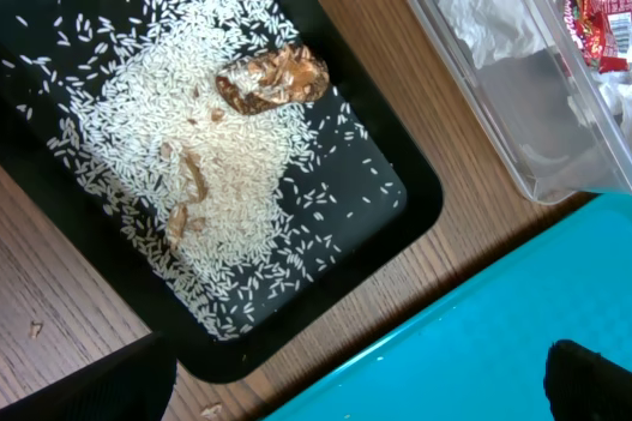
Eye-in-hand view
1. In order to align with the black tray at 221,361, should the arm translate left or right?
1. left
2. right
1
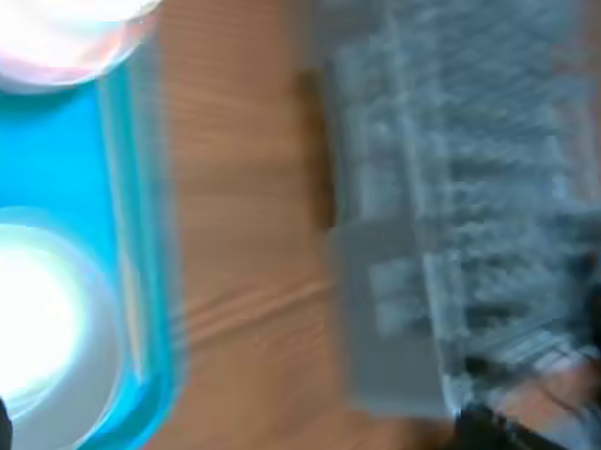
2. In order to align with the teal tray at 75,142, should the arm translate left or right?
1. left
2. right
1
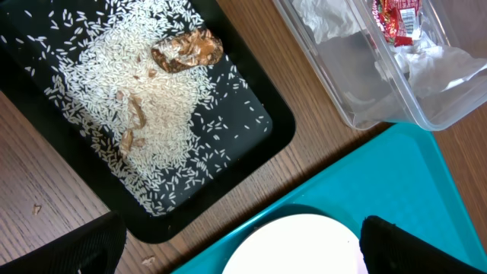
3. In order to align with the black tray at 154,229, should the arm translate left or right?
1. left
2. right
1
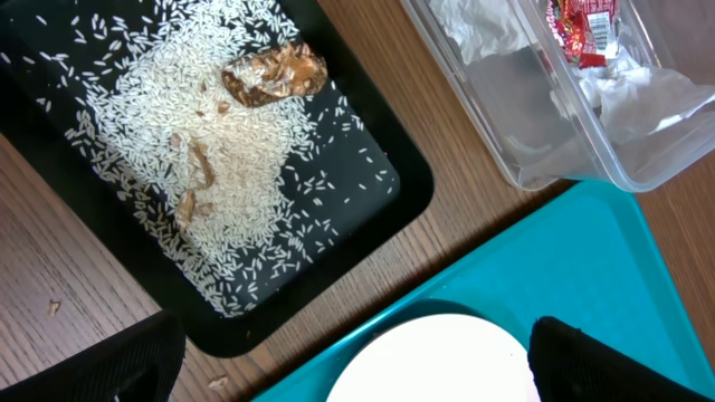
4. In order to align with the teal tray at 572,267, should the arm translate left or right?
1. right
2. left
1
